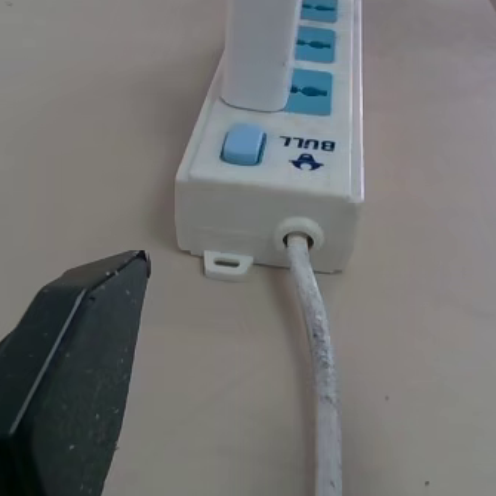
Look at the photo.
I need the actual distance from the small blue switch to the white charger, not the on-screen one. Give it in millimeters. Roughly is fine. About 37 millimetres apart.
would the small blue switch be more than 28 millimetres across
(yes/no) no
